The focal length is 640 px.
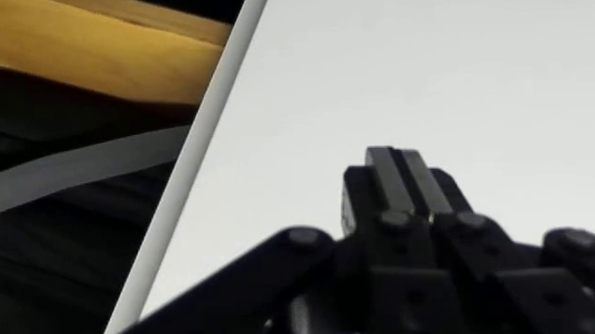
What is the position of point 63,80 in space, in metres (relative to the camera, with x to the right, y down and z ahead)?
(-0.233, -0.086, 0.622)

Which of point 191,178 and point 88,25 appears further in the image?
point 88,25

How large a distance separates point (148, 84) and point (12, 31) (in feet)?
0.440

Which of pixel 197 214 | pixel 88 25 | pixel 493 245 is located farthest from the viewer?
pixel 88 25

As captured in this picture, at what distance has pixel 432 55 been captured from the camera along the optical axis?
45.8 cm

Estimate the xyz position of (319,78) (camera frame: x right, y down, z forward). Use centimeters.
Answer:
(1.6, -6.3, 44.9)

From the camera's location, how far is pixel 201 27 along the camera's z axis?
1.650ft

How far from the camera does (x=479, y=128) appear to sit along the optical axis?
433 millimetres

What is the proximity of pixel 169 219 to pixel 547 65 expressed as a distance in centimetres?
28.3

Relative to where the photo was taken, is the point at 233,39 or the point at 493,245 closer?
the point at 493,245

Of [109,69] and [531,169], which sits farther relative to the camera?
[109,69]

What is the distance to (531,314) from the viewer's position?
98mm

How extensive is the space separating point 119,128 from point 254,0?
20.0cm

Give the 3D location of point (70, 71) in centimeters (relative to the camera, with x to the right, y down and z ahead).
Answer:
(-21.8, -9.2, 60.0)

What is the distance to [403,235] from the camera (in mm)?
123

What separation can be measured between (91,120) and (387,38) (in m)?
0.301

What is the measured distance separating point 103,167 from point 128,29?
5.57 inches

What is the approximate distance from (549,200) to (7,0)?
0.449m

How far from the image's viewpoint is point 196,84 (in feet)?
1.817

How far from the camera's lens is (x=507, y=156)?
1.395ft

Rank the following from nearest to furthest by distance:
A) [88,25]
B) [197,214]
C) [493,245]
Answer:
[493,245], [197,214], [88,25]

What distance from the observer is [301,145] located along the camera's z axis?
42.8 cm

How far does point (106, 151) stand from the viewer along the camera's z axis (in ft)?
1.908
